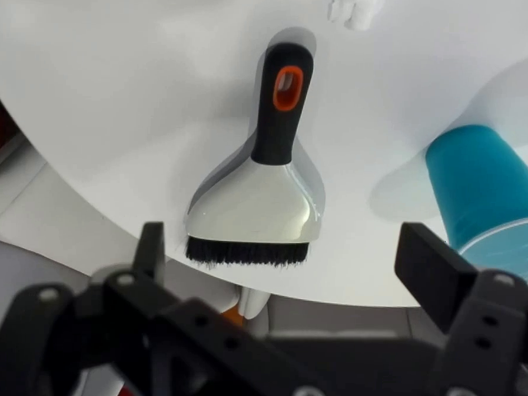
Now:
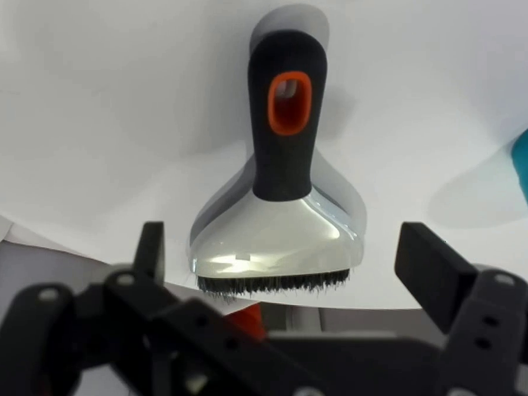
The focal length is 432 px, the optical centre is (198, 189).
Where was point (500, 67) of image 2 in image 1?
[418, 89]
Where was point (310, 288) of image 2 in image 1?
[275, 264]
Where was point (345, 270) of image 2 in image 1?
[306, 243]
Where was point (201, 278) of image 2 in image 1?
[193, 242]
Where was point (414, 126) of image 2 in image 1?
[363, 127]
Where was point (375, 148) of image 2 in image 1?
[337, 141]
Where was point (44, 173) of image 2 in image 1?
[98, 129]
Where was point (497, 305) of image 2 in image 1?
on the gripper
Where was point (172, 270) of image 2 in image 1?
[167, 238]
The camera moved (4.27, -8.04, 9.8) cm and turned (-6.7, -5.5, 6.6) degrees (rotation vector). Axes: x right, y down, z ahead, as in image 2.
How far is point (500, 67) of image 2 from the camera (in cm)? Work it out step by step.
Same point in image 1: (418, 89)
Lens distortion: small
With the camera's turn undone = (418, 89) rotated by (6.7, 5.5, -6.6) degrees = (466, -3)
Parallax in y = -3 - 67 = -70 px
Pixels from centre = -3 - 189 = -192 px
Depth = (focal length · move down - pixels from centre · move ahead) / parallax = (432 · (-8.04) - (-192) · 9.8) / (-70) = (-3473.28 - (-1881.6)) / (-70) = -1591.68 / (-70) = 22.7 cm
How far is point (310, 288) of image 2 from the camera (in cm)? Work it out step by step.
Same point in image 1: (275, 264)
Lens distortion: small
With the camera's turn undone = (275, 264) rotated by (6.7, 5.5, -6.6) degrees = (323, 202)
Parallax in y = 202 - 288 = -86 px
Pixels from centre = 202 - 189 = 13 px
Depth = (focal length · move down - pixels from centre · move ahead) / parallax = (432 · (-8.04) - 13 · 9.8) / (-86) = (-3473.28 - 127.4) / (-86) = -3600.68 / (-86) = 41.9 cm
